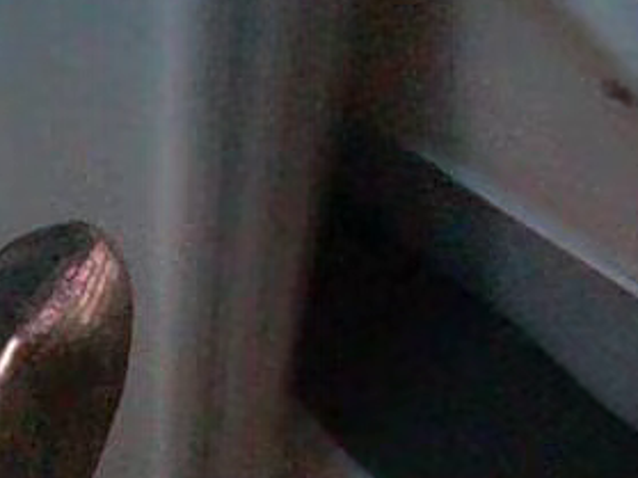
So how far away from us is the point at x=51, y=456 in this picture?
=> Roughly 7.9 centimeters.
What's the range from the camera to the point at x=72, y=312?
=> Estimated at 8.4 centimeters.
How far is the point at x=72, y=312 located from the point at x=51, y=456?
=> Straight line: 1.3 centimeters.
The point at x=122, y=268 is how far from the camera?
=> Approximately 10.1 centimeters.
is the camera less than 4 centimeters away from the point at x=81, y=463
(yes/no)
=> no
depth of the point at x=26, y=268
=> Roughly 8.7 centimeters from the viewpoint.
